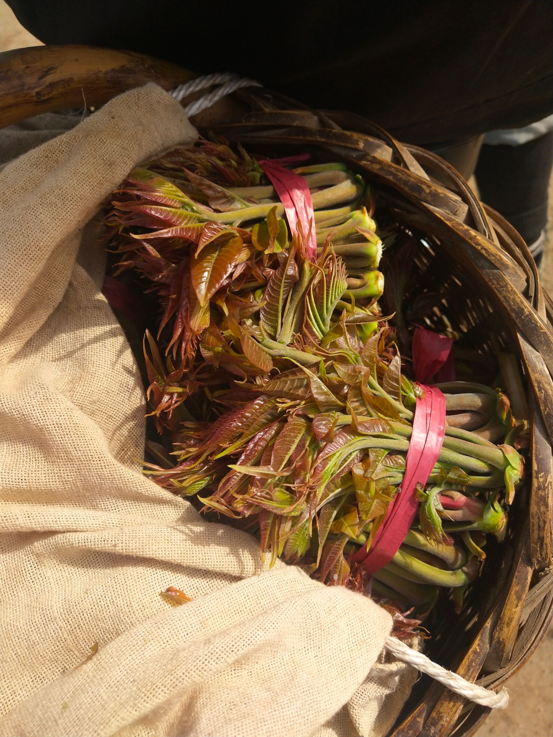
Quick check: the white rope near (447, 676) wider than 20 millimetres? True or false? false
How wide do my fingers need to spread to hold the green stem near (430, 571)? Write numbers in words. ten millimetres
